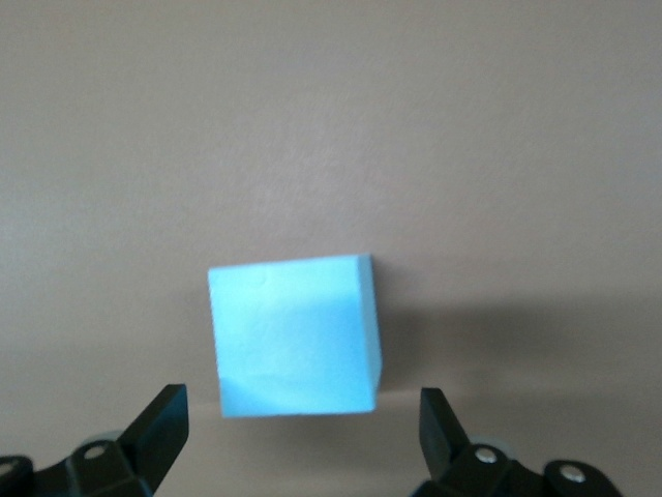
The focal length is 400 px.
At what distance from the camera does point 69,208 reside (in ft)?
0.770

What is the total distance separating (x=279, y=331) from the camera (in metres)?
0.149

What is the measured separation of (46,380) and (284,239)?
6.70 inches

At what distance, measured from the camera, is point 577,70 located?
191mm

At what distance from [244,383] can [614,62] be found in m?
0.220

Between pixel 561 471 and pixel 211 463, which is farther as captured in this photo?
pixel 211 463

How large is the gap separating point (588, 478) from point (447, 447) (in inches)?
1.35

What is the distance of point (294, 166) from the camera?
0.213 m

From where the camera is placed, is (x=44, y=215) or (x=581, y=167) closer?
(x=581, y=167)

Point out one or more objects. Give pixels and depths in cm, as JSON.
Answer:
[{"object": "blue block", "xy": [295, 338], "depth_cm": 14.9}]

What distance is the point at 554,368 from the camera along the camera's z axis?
0.193m

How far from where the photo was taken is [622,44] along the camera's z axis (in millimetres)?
187

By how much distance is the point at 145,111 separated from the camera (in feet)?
0.744

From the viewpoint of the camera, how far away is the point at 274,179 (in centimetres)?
21.5

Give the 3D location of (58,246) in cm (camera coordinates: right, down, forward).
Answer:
(-16.4, -0.2, 23.6)

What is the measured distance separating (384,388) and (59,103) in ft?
0.816

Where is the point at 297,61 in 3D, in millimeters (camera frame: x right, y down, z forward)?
(-19, -101, 213)

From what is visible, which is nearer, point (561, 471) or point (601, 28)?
point (561, 471)
